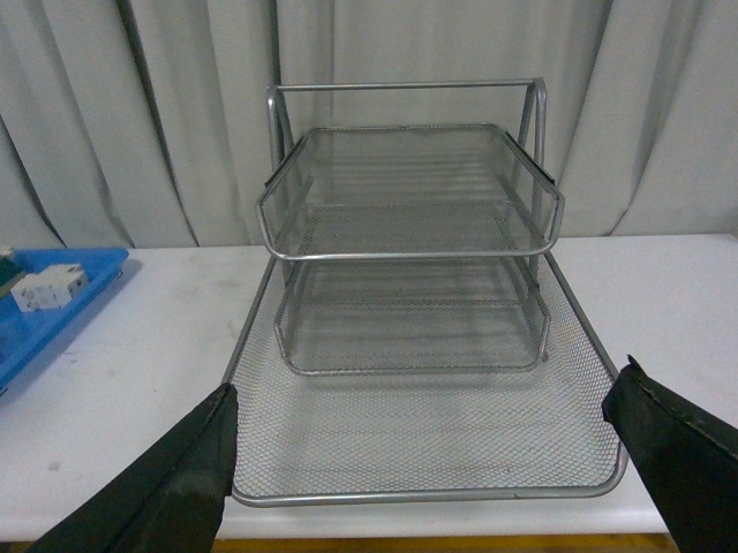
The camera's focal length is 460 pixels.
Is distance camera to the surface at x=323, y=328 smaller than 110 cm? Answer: yes
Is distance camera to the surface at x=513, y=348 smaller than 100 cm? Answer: yes
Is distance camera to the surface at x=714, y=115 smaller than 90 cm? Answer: yes
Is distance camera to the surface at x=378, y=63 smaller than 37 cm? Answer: no
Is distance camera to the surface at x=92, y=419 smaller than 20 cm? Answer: no
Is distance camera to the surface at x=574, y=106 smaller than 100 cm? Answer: yes
